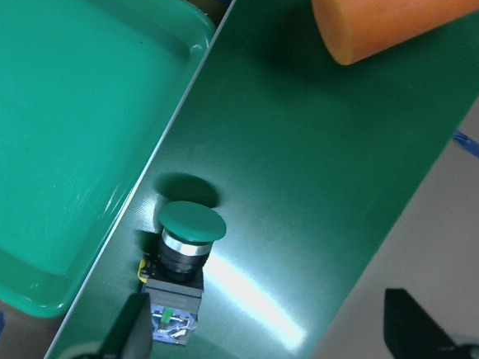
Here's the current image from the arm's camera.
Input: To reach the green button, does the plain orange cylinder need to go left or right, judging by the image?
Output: left
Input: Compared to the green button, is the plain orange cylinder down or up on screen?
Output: up
